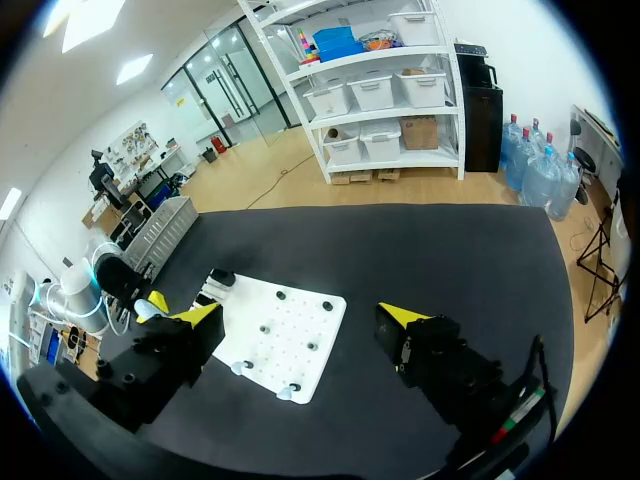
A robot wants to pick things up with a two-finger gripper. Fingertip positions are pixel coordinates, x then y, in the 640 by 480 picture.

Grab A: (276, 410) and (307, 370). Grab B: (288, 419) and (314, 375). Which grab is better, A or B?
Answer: A

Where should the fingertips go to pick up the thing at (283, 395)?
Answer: [[279, 387], [305, 394]]

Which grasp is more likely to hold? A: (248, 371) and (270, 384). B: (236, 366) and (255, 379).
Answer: B

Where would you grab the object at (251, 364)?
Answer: [[238, 351], [257, 386]]

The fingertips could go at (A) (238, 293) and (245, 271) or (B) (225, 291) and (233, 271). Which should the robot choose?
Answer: B

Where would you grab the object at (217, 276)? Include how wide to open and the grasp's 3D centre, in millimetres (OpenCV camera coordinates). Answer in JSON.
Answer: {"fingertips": [[221, 290], [231, 270]], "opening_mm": 47, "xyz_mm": [-159, 91, 385]}

